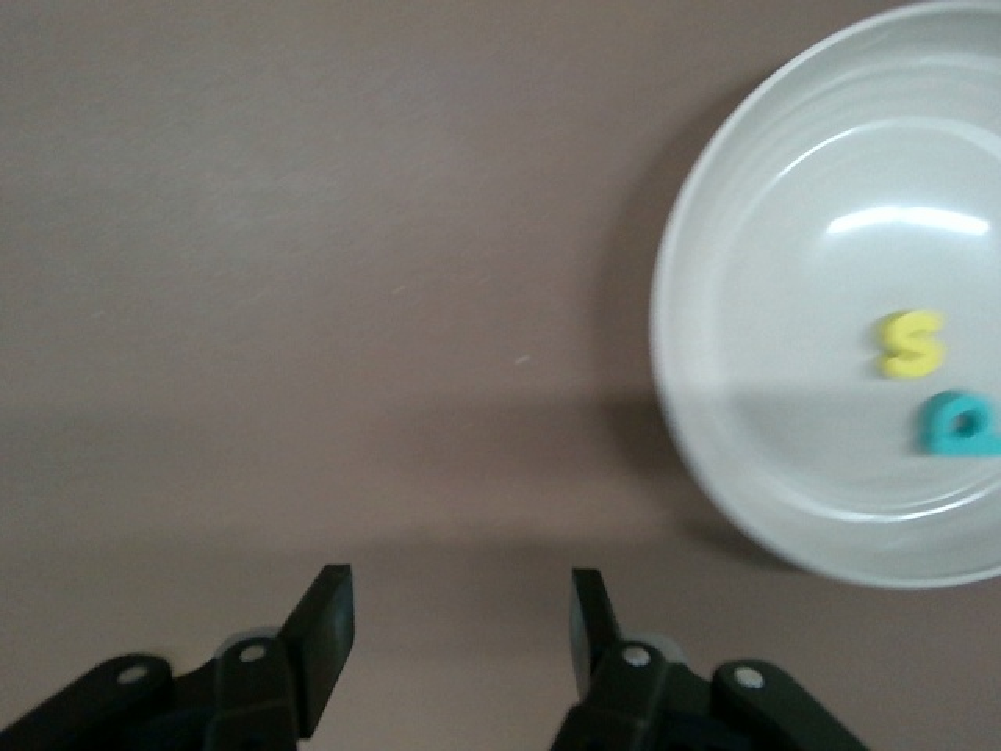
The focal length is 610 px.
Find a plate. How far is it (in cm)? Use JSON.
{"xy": [829, 257], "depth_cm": 22.1}
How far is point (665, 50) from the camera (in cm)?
21.6
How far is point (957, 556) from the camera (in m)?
0.226
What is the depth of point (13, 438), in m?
0.231
